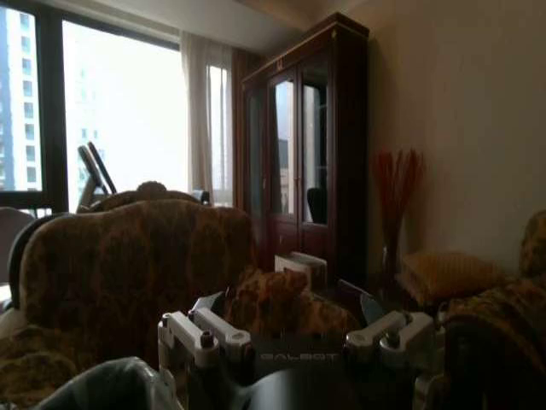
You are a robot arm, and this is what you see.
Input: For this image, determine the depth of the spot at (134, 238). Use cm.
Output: About 120.1 cm.
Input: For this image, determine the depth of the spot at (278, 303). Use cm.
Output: The depth is 112.0 cm.
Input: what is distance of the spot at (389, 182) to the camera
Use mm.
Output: Looks like 2169 mm.
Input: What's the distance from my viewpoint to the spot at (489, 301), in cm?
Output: Roughly 117.7 cm from the viewpoint.
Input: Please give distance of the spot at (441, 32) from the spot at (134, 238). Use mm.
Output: roughly 2272 mm
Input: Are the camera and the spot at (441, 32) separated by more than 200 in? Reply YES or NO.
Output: NO.
